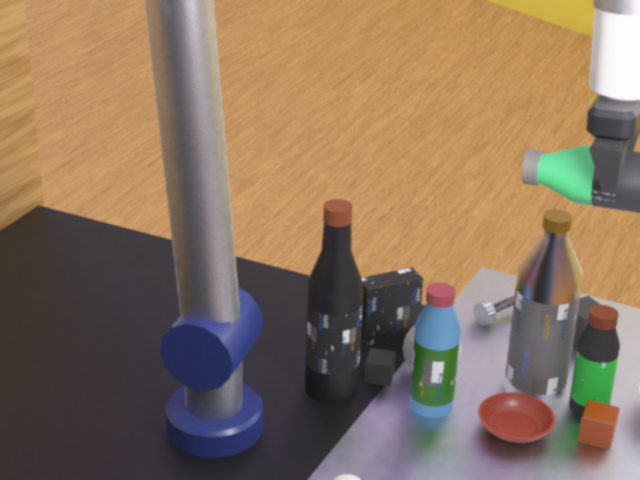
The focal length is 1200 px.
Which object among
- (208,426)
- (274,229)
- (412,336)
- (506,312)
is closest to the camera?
(208,426)

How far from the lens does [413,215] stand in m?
3.739

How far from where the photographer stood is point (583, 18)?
529.1 centimetres

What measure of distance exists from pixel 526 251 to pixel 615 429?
230.2 cm

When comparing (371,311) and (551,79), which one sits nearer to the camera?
(371,311)

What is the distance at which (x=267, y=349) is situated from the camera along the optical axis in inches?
55.57

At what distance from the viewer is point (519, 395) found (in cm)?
131.2

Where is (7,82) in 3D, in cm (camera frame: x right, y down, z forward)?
(-41.6, -21.0, 159.4)

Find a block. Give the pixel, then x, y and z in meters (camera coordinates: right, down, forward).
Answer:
[380, 367], at (0.068, 0.143, 1.340)

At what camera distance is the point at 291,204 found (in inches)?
149.00

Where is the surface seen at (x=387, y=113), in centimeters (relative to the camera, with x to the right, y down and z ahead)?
(25.1, -47.1, 445.7)

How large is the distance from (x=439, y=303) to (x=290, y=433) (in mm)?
211

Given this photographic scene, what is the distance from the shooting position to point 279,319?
1.470m

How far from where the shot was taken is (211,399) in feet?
4.000

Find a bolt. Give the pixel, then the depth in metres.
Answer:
[489,310], 1.453 metres

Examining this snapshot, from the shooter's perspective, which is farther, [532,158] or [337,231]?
[337,231]

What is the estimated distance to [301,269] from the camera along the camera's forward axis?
3.427 metres

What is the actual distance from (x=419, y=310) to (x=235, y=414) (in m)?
0.296

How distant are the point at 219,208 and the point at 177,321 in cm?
13.1
